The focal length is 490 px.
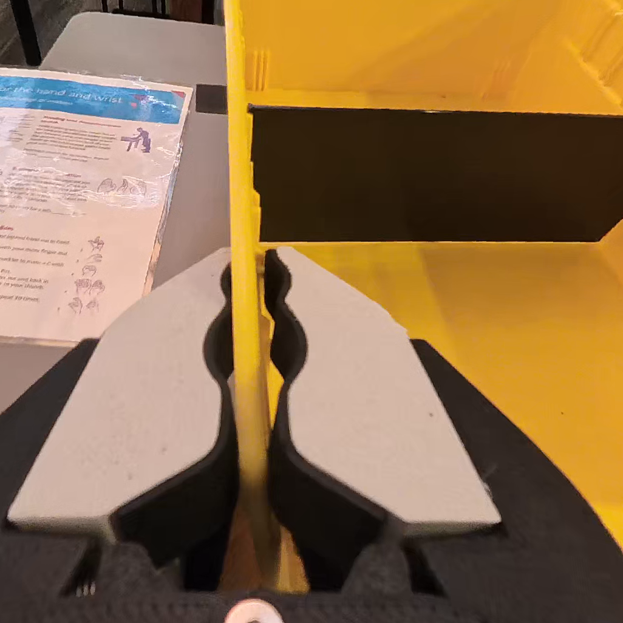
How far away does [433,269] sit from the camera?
0.238 m

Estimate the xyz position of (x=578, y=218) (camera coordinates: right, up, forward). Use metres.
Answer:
(0.124, 0.045, 0.246)

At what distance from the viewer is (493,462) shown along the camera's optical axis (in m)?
0.075

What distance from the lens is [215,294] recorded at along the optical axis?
0.344 ft

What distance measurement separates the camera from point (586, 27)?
0.273m

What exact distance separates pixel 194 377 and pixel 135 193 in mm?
273

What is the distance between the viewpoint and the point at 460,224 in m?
0.239

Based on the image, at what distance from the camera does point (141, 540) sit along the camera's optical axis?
6.4cm

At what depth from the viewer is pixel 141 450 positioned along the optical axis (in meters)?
0.071

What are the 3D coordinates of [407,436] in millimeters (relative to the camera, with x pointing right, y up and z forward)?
(14, -19, 77)

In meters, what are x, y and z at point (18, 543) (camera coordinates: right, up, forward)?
(-0.037, -0.029, 0.058)

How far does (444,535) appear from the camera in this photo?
2.58 inches

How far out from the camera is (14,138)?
33.3 cm
